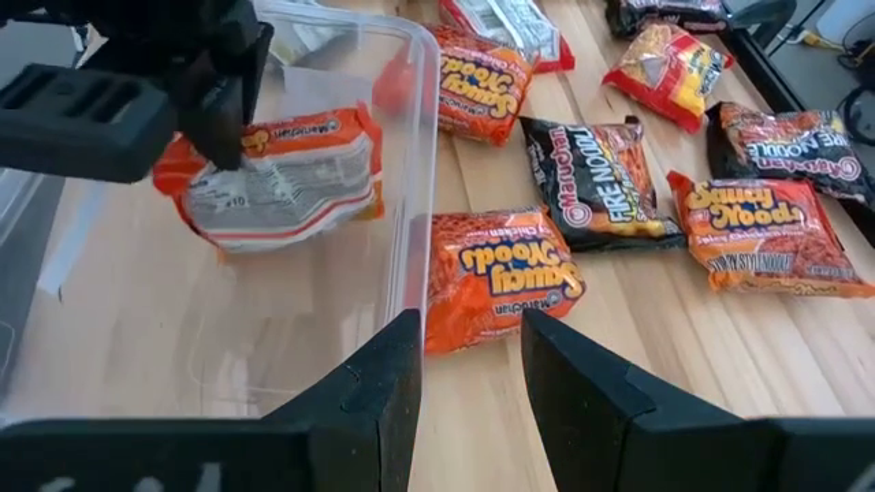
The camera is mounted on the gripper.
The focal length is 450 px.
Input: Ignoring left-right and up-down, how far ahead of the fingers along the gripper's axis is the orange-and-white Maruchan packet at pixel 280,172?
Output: Approximately 0.163 meters
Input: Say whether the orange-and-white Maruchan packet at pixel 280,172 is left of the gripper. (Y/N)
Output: Y
